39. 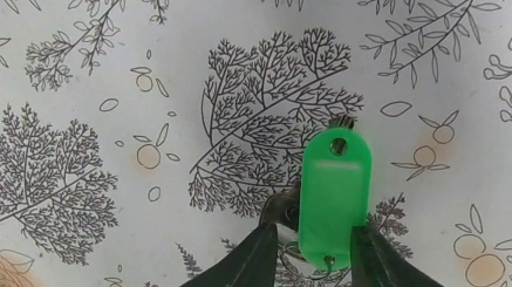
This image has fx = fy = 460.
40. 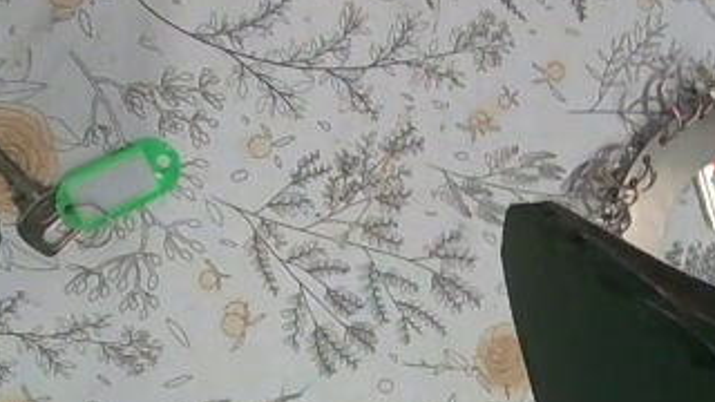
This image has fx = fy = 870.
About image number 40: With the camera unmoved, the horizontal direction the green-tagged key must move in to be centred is right.
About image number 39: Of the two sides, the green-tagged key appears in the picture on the right.
